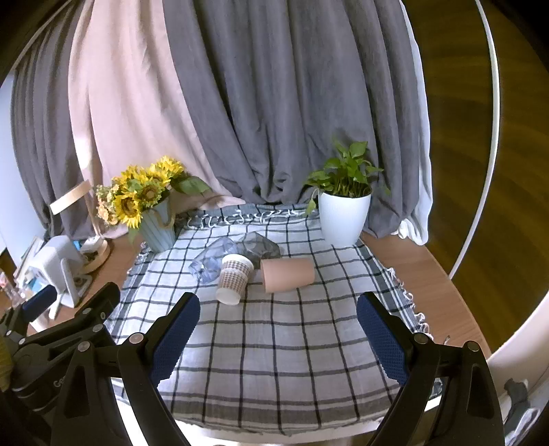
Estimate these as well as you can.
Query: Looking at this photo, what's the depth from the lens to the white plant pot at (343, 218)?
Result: 49.6 centimetres
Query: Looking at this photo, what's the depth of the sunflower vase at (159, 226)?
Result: 54.1 centimetres
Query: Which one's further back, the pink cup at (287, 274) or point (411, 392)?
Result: The pink cup at (287, 274)
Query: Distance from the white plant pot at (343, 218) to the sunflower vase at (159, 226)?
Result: 50.4 centimetres
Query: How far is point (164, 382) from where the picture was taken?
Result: 26.8 centimetres
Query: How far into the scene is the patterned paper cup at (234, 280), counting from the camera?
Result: 41.0 centimetres
